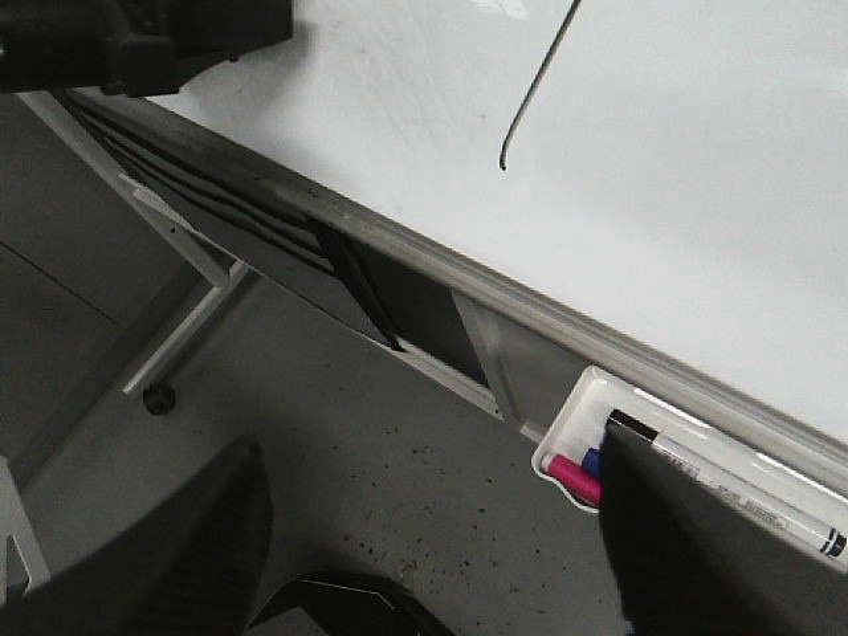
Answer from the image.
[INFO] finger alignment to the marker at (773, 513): right: 0.202 m, down: 0.176 m
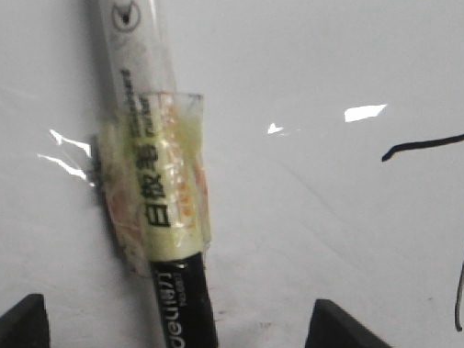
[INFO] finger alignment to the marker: left: 0.001 m, up: 0.022 m
